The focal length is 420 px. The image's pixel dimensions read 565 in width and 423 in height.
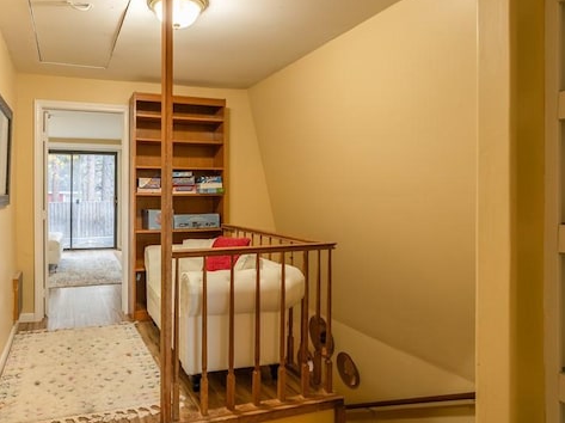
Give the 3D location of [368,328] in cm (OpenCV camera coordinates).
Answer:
(74, 101, 376)

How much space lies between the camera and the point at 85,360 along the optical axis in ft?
10.1

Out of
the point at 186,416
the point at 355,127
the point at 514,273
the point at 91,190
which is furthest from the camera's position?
the point at 91,190

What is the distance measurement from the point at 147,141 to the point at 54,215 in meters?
5.67

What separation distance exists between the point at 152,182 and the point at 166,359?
2347 mm

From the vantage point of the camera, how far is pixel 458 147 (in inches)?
93.0

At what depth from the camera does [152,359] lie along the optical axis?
316 centimetres

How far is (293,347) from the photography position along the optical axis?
322 centimetres

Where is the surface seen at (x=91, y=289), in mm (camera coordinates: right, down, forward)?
(-2510, 1027, 5367)

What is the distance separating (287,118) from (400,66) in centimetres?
155

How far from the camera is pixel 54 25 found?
107 inches

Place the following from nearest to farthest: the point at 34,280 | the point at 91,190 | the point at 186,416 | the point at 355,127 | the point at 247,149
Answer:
the point at 186,416
the point at 355,127
the point at 34,280
the point at 247,149
the point at 91,190

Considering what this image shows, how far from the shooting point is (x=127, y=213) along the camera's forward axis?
4353 millimetres

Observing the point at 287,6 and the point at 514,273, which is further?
the point at 287,6

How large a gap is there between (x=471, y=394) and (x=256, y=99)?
10.6 feet

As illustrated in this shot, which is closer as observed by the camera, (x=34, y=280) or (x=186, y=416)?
(x=186, y=416)

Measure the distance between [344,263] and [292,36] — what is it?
1919 millimetres

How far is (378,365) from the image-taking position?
3.67 m

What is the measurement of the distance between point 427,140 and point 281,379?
167 cm

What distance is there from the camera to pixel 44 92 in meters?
3.94

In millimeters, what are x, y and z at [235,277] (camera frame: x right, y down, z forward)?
(-299, 419, 2667)

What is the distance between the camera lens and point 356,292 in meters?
3.74

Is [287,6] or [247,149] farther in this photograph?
[247,149]
